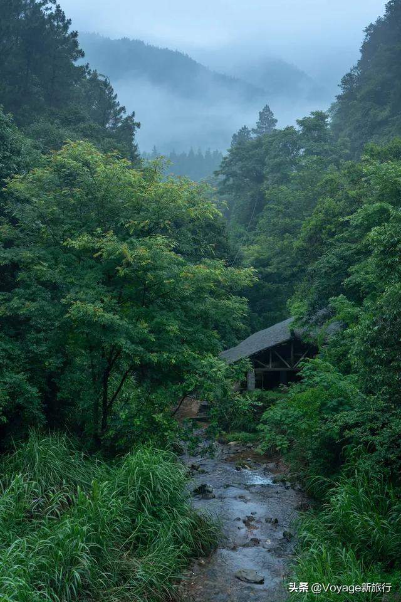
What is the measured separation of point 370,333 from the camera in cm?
863

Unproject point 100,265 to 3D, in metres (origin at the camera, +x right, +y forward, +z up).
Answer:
(-2.47, 11.97, 0.87)

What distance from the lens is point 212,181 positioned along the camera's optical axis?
75562 mm

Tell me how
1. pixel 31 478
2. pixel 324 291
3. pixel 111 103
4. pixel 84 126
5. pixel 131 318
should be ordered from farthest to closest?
pixel 111 103 → pixel 84 126 → pixel 324 291 → pixel 131 318 → pixel 31 478

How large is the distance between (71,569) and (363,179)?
16.3 meters

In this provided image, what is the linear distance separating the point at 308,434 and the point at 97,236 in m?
7.53

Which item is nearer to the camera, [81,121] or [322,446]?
[322,446]

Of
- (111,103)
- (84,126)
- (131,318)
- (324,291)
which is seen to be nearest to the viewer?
(131,318)

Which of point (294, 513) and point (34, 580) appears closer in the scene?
point (34, 580)

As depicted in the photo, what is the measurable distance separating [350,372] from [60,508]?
927cm

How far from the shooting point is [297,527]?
11.0 metres

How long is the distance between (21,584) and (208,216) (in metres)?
9.38

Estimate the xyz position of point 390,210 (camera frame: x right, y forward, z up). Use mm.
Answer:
(5408, 13781, 2575)

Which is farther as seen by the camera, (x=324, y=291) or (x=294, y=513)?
(x=324, y=291)

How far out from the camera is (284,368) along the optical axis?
25312 mm

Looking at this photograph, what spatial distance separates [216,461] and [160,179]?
10009 mm

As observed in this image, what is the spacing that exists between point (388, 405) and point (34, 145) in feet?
64.8

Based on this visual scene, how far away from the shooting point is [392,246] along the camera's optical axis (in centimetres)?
863

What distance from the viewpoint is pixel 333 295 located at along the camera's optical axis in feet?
65.8

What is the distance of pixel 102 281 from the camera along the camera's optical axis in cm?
1205

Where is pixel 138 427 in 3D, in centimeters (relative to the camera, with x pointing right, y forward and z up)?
(-144, 1129, -294)

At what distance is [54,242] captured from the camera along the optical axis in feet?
40.9

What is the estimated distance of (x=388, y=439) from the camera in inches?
360
